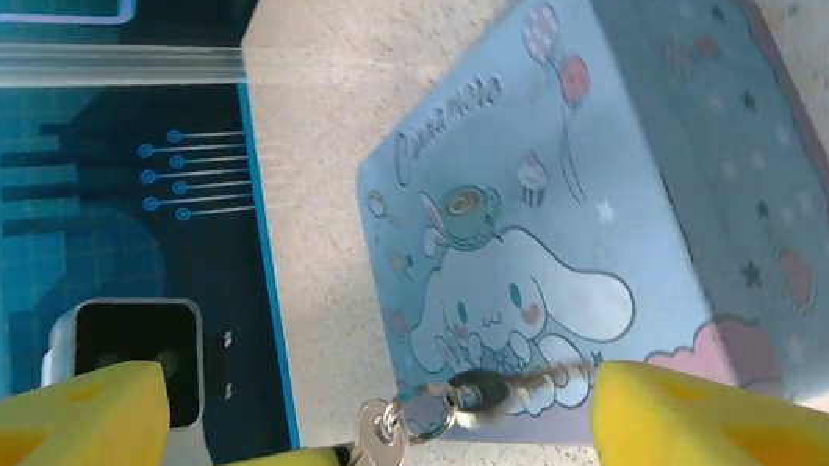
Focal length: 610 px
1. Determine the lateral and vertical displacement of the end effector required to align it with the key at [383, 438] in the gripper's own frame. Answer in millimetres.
right 1 millimeter, down 33 millimeters
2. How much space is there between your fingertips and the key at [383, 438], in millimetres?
~38 millimeters
